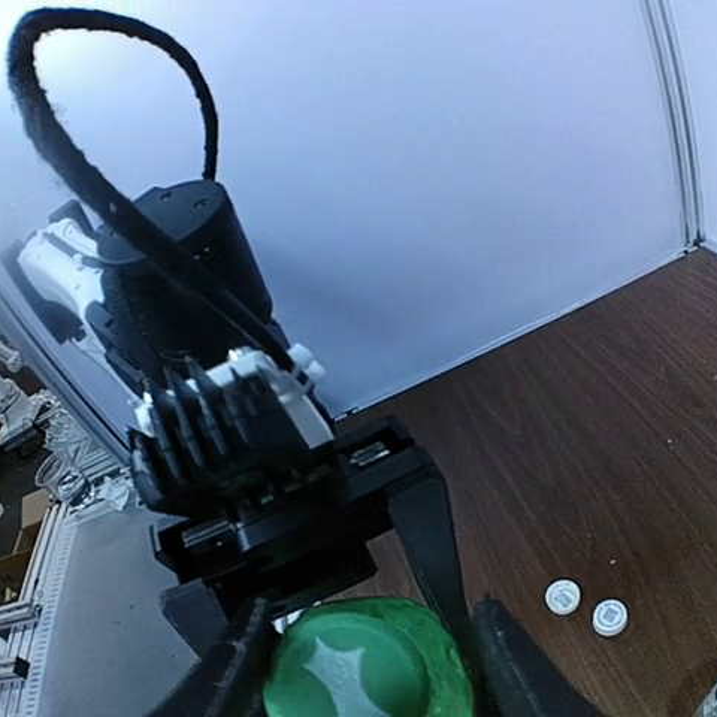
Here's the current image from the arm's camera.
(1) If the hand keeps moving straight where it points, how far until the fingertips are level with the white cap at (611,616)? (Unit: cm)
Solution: Close to 17.7 cm.
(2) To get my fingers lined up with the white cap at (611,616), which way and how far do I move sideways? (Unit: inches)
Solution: Around 8.2 in to the right.
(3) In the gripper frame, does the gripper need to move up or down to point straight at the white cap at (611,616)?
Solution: Move the gripper down.
